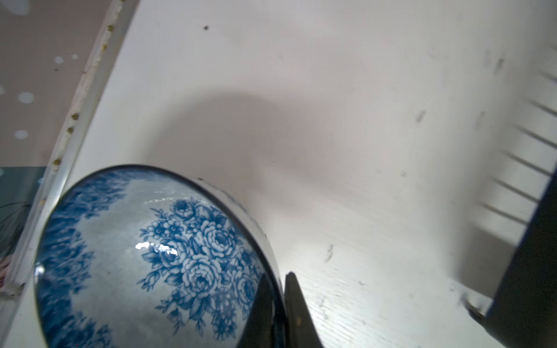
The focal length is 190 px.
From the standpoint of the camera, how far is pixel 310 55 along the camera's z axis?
0.429 ft

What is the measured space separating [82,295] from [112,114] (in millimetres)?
102

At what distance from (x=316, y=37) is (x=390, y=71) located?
0.176ft

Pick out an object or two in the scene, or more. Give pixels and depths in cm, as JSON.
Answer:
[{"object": "blue-white floral bowl", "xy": [135, 256], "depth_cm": 11.9}]

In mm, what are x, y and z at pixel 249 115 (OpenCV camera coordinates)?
(-19, -34, 133)

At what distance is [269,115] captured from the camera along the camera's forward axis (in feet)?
0.43

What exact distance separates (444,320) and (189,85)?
9.23 inches

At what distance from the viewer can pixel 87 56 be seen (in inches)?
5.22

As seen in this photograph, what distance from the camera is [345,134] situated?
0.436 feet

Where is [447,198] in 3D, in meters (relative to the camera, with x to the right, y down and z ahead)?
(0.117, 0.019, 0.134)

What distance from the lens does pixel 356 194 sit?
0.442 ft

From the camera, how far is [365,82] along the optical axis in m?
0.13

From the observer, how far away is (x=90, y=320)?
104mm

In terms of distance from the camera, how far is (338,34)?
130 mm

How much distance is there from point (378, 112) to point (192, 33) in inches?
5.28
